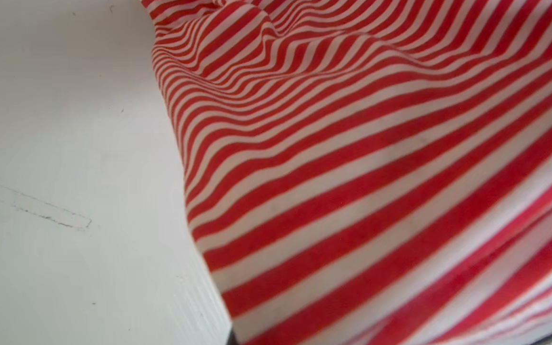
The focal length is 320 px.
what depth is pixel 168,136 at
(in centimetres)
25.1

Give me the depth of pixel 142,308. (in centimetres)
28.4

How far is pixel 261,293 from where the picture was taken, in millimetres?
90

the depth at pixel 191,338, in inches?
11.5

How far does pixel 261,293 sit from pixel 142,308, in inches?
9.3

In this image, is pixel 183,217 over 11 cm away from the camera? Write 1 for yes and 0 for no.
1

